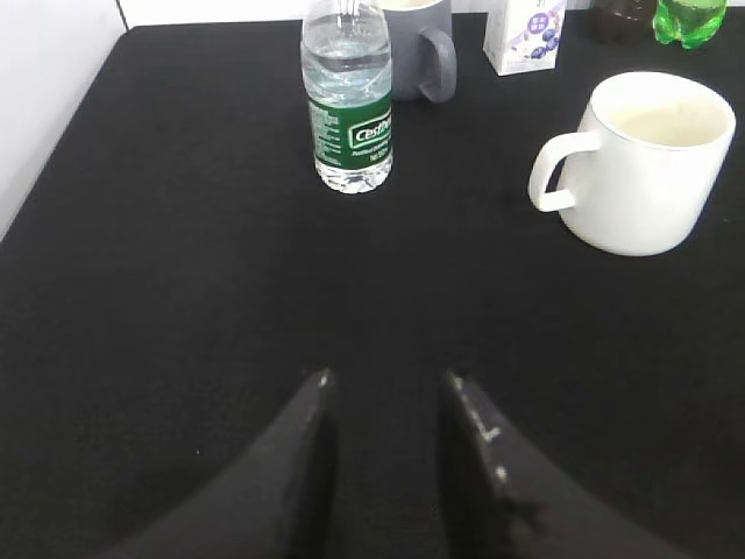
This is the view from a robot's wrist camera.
What's the distance to the cup at 650,144 from the camera position? Reply in plain English. Answer: Its depth is about 31.8 cm.
The cup at 650,144, left of the hand or right of it? Reply in plain English. Answer: Right, as far as I can tell.
